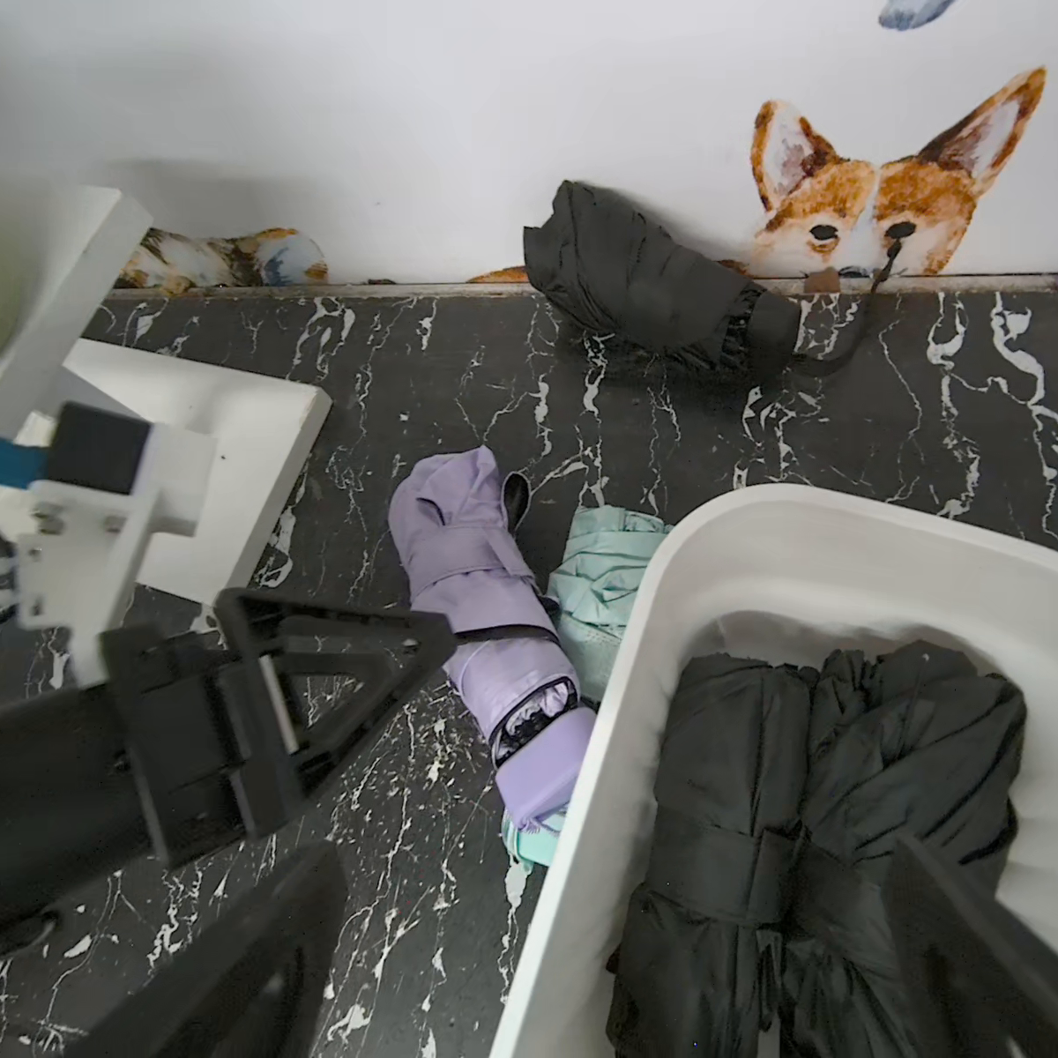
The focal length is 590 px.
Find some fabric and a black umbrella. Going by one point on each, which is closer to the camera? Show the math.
Fabric: at (467, 570), depth ~ 29.1 cm
Black umbrella: at (703, 942), depth ~ 23.0 cm
Comparison: 23.0 < 29.1
Closer: black umbrella
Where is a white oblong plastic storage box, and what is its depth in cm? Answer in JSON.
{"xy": [791, 570], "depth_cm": 24.1}
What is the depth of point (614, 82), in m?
0.329
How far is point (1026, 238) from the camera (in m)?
0.386
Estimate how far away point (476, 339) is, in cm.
42.4
